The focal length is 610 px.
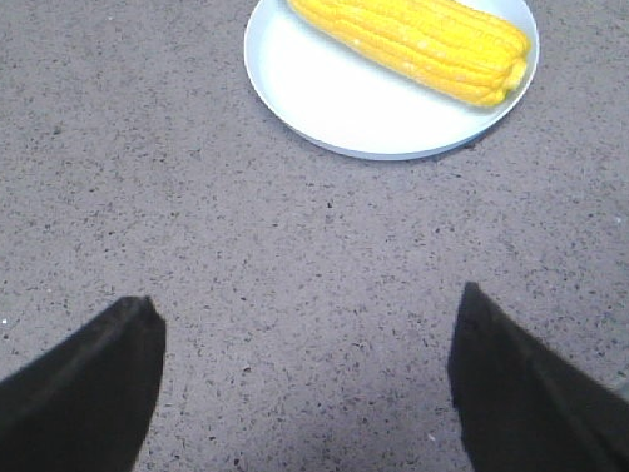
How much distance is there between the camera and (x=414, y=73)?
14.50 inches

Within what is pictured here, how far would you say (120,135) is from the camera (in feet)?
1.26

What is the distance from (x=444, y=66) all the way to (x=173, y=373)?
225mm

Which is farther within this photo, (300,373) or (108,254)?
(108,254)

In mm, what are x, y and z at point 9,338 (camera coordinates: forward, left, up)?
(323, 158, -53)

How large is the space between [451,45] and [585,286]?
15.0cm

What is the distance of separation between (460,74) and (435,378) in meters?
0.17

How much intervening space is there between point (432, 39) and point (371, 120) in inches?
2.32

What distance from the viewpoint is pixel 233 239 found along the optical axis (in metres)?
0.34

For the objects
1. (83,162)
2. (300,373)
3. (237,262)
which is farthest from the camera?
(83,162)

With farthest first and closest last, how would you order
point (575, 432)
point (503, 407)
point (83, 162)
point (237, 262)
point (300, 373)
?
point (83, 162)
point (237, 262)
point (300, 373)
point (503, 407)
point (575, 432)

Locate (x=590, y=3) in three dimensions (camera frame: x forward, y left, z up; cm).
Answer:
(41.8, -18.9, 16.0)

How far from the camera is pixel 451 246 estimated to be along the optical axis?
33.5 centimetres

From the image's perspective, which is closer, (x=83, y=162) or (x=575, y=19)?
(x=83, y=162)

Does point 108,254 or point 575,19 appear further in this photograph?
point 575,19

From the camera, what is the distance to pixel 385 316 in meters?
0.32

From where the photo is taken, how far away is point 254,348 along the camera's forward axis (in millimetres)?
313

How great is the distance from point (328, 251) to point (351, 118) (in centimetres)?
9.1

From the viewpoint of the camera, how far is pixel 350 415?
29.5 centimetres

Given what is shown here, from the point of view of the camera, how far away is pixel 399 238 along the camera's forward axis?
339 mm

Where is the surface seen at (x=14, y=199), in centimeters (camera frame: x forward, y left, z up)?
(36.6, 17.9, 2.2)

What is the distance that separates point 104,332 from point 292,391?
0.702 ft

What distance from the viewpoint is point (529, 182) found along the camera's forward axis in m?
0.35
